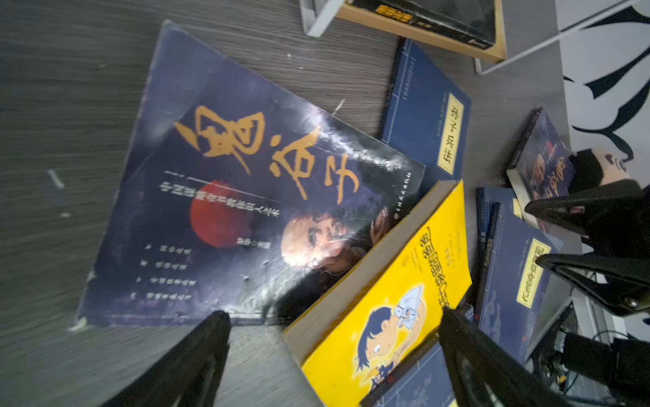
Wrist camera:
**In camera terms, does the TCP go up or down to point at the purple old-man book near (x=246, y=197)?**
up

**What's the horizontal offset of the purple old-man book near (x=246, y=197) from the tool tip in this view, in mm? Roughly is fine. Leave out the unit. Count right as positive.**
-55

**Give me the range from the camera to the purple old-man book near (x=246, y=197). Answer in mm. Roughly is fine. Leave out the unit.**
146

